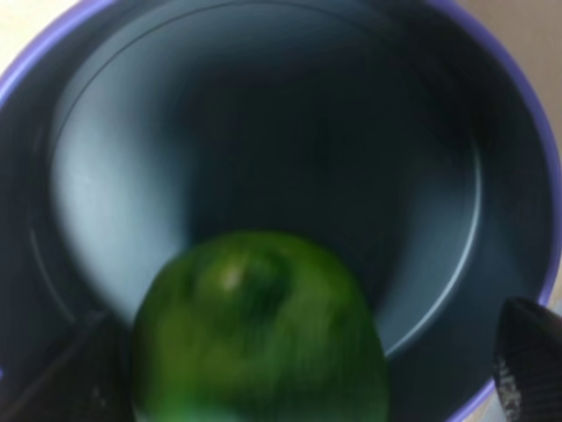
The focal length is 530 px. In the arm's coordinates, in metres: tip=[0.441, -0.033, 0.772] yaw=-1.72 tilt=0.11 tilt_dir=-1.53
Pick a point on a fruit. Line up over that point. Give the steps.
Fruit: pixel (259, 334)
Going straight down, the gripper lands at: (300, 344)
Error right in the picture: about -0.010 m
Error up in the picture: about 0.013 m
Picture right, in the arm's axes = (cos(yaw), sin(yaw)) = (cos(-1.72), sin(-1.72)) = (-0.149, -0.989)
Picture up, in the arm's axes = (-sin(yaw), cos(yaw)) = (0.989, -0.149)
Move = error right * picture right + error up * picture up = -0.010 * (-0.149, -0.989) + 0.013 * (0.989, -0.149) = (0.014, 0.008) m
Target = tip + move = (0.441, -0.033) + (0.014, 0.008) = (0.455, -0.025) m
Distance to move = sqrt(0.014^2 + 0.008^2) = 0.016 m
Lined up before the move (within 0.02 m)? 0.016 < 0.02, so yes
